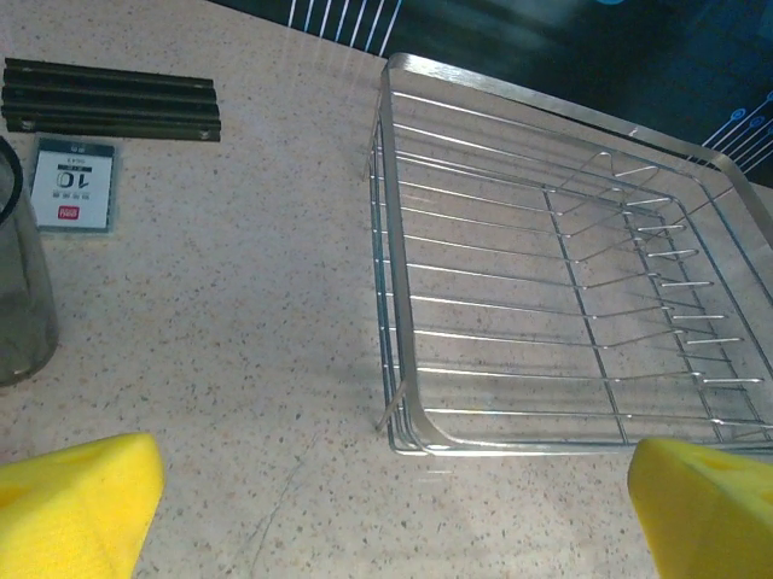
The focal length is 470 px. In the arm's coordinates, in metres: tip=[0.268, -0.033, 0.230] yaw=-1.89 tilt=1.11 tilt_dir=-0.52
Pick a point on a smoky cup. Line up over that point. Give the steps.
Smoky cup: at (18, 290)
Where the gripper would land: (251, 553)
Error right in the picture ≈ -0.127 m
Error up in the picture ≈ 0.089 m
Picture right, in the arm's axes = (cos(yaw), sin(yaw)) = (cos(-1.89), sin(-1.89)) = (-0.314, -0.949)
Picture up, in the arm's axes = (-sin(yaw), cos(yaw)) = (0.949, -0.314)
Move = error right × picture right + error up × picture up = -0.127 × (-0.314, -0.949) + 0.089 × (0.949, -0.314) = (0.124, 0.093) m
Goal = tip + move = (0.268, -0.033) + (0.124, 0.093) = (0.392, 0.060) m
Distance to move = √(0.124² + 0.093²) = 0.155 m
Lined up to begin with (within 0.02 m)? 0.155 ≥ 0.02, so no
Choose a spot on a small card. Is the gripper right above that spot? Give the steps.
Small card: at (73, 183)
Where the gripper would land: (251, 553)
Error right in the picture ≈ -0.164 m
Error up in the picture ≈ 0.221 m
Picture right, in the arm's axes = (cos(yaw), sin(yaw)) = (cos(-1.89), sin(-1.89)) = (-0.314, -0.949)
Picture up, in the arm's axes = (-sin(yaw), cos(yaw)) = (0.949, -0.314)
Move = error right × picture right + error up × picture up = -0.164 × (-0.314, -0.949) + 0.221 × (0.949, -0.314) = (0.261, 0.086) m
Goal = tip + move = (0.268, -0.033) + (0.261, 0.086) = (0.529, 0.053) m
Distance to move = √(0.261² + 0.086²) = 0.275 m
Lined up (within 0.02 m)? 0.275 ≥ 0.02, so no
